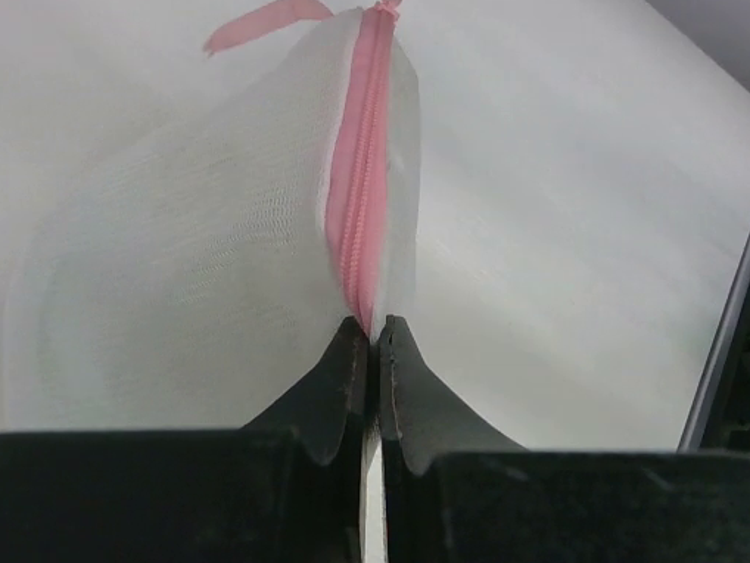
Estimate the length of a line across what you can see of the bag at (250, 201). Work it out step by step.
Real span ≈ 19.0 cm
Edge pixels: (67, 201), (417, 201)
Span in the image = 417 − 67 = 350 px
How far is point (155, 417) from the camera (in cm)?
25.8
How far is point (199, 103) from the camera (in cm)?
32.3
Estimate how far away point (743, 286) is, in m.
0.43
